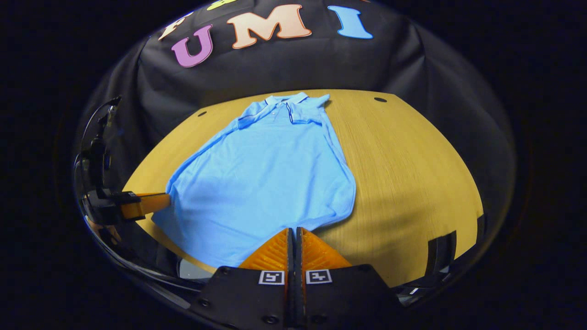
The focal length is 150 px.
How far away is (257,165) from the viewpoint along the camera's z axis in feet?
0.883

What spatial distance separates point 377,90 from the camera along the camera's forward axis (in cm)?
56.2

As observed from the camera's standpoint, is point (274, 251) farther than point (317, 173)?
No

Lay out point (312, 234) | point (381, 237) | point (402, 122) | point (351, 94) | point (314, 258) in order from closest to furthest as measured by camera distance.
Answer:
point (314, 258) < point (312, 234) < point (381, 237) < point (402, 122) < point (351, 94)

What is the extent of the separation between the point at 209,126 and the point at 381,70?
824 mm

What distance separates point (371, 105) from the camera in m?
0.419

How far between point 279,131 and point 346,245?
30.3 cm

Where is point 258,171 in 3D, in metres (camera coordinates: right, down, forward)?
(-0.063, 0.005, 0.258)

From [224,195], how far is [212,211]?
0.134 feet

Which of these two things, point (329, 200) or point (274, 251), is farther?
point (329, 200)

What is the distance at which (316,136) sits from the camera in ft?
1.025

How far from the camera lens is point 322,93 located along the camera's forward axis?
0.534 m

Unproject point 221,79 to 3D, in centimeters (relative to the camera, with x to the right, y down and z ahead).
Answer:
(-35.8, -49.8, 53.3)

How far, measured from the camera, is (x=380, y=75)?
484mm

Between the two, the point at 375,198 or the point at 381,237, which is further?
the point at 375,198

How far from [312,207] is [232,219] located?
4.71 inches

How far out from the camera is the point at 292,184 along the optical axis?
229mm

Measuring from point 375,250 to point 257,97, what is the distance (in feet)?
2.385

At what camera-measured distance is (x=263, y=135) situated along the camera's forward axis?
0.339 meters

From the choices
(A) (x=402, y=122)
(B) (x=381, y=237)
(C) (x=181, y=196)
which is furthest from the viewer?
(A) (x=402, y=122)

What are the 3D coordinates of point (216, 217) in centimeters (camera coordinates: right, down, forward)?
(-12.2, 8.8, 19.7)

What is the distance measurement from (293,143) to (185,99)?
2.417 feet

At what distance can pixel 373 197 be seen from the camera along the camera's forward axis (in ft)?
0.624
